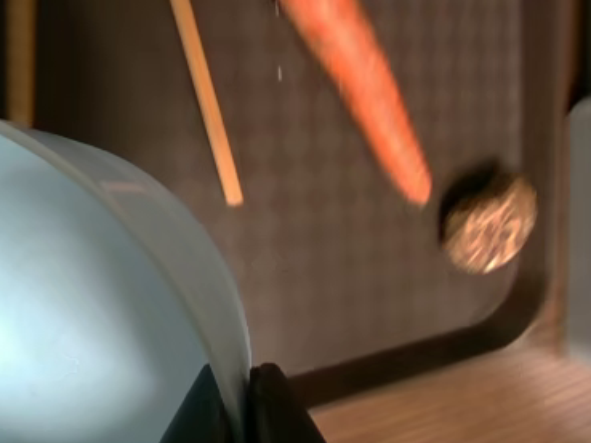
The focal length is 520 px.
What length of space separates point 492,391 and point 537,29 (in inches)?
8.30

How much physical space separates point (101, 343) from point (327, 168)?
0.488 ft

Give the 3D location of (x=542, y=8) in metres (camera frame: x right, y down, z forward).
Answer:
(0.134, -0.117, 0.295)

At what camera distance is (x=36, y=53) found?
0.178 metres

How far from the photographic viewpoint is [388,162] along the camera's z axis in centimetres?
24.8

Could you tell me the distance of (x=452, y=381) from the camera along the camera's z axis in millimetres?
310

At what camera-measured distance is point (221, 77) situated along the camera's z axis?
0.215 metres

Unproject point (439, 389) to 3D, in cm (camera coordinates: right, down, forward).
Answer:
(8.0, 9.5, 30.6)

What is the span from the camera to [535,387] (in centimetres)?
34.7

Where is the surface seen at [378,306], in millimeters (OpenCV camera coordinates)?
(42, 43, 274)

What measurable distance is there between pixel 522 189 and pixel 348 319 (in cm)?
11.3

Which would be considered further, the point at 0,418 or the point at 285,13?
the point at 285,13

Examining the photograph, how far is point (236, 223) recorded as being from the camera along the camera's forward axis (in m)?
0.228

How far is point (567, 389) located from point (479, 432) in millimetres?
79

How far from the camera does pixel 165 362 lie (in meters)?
0.121

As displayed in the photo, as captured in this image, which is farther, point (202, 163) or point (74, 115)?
point (202, 163)

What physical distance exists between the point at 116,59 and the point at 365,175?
0.128 m

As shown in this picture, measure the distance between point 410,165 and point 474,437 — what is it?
0.593ft

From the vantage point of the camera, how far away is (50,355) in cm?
12.4

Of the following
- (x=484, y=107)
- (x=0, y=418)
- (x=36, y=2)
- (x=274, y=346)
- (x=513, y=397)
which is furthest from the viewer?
(x=513, y=397)

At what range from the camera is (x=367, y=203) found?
0.857ft

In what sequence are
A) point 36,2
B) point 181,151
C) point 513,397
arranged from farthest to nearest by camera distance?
point 513,397, point 181,151, point 36,2

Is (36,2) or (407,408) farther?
(407,408)
